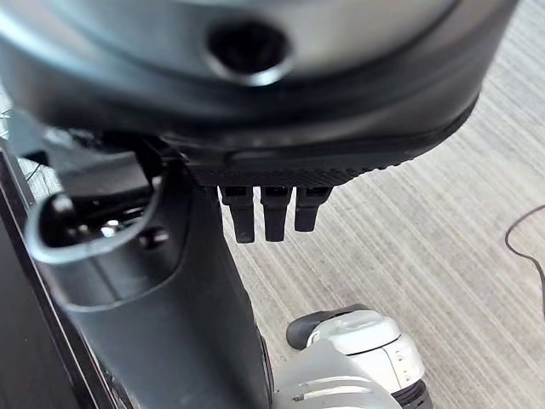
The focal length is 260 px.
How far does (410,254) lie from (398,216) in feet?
0.271

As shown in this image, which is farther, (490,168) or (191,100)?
(490,168)

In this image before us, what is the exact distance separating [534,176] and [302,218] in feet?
2.118

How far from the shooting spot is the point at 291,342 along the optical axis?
1.673 feet

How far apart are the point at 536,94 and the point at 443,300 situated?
1.658ft

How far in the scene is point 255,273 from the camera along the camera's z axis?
56.1 centimetres

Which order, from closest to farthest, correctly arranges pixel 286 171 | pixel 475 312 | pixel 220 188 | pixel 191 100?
pixel 191 100 < pixel 286 171 < pixel 220 188 < pixel 475 312

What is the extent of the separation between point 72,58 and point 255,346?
8.4 centimetres

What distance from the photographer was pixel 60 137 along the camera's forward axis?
40 millimetres

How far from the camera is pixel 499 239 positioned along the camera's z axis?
51.1cm

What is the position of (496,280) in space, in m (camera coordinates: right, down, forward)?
(0.441, 0.129, 0.498)

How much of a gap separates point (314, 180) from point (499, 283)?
0.619 m

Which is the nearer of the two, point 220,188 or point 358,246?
point 220,188

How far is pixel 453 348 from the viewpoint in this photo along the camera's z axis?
19.23 inches

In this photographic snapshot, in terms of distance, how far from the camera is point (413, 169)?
1.839 ft

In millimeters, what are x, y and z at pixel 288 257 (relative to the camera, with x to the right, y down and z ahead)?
(36, 95, 559)

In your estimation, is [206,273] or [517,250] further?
[517,250]

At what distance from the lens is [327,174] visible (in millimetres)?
70

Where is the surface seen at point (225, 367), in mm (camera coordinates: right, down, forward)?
(-12, 38, 64)

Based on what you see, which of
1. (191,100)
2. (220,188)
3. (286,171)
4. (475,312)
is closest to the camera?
(191,100)

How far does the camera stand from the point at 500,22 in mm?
41

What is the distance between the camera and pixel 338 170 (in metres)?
0.066

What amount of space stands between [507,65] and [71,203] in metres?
0.852
